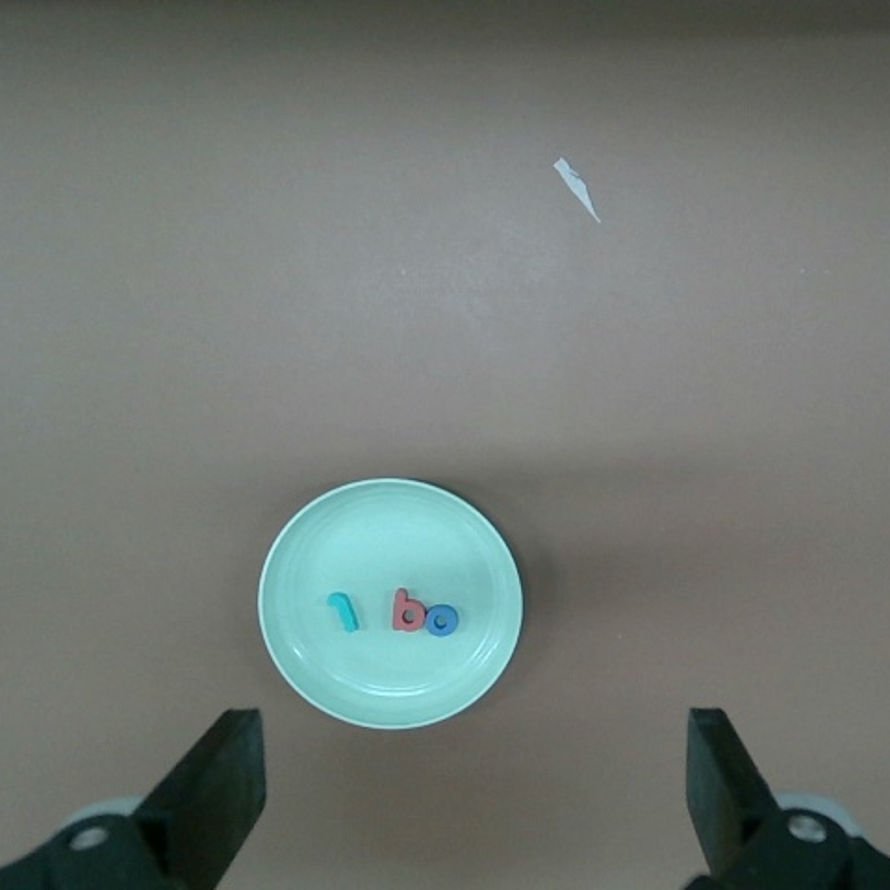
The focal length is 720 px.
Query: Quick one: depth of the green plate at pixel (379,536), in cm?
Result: Roughly 55.3 cm.
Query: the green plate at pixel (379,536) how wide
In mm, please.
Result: Approximately 197 mm.
